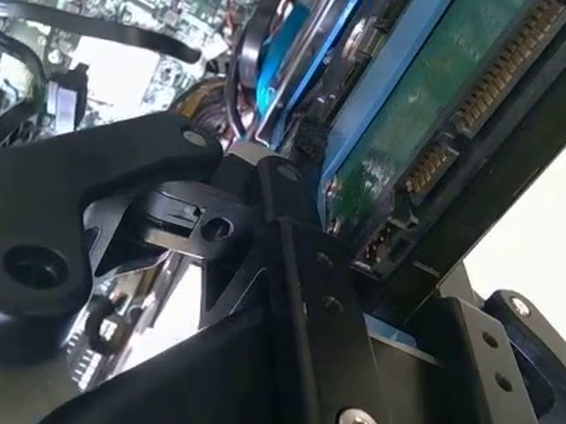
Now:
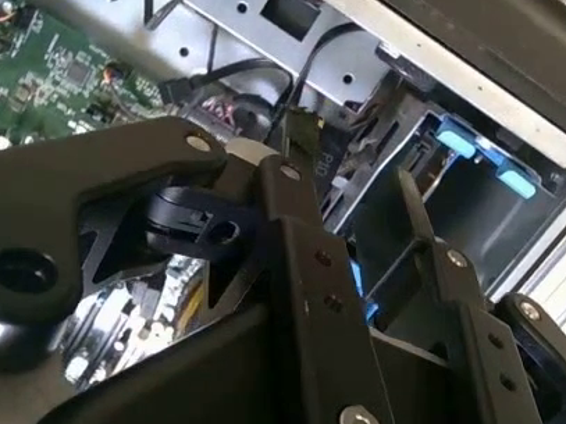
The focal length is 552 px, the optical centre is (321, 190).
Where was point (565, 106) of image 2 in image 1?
out of view
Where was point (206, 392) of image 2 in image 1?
on the gripper
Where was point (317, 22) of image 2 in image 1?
out of view
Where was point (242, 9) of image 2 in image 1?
out of view
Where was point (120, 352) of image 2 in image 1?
hidden
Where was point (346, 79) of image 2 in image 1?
out of view
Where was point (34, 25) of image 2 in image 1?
out of view
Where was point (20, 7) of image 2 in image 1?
out of view
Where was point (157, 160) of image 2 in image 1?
on the gripper
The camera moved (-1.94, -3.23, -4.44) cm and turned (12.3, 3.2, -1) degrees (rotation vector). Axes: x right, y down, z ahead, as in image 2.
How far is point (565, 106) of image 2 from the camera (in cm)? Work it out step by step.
In image 1: out of view, so can't triangulate
Depth ≈ 20.6 cm
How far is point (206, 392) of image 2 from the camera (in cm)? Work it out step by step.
In image 1: it moves with the camera, so can't triangulate
Depth ≈ 6.7 cm
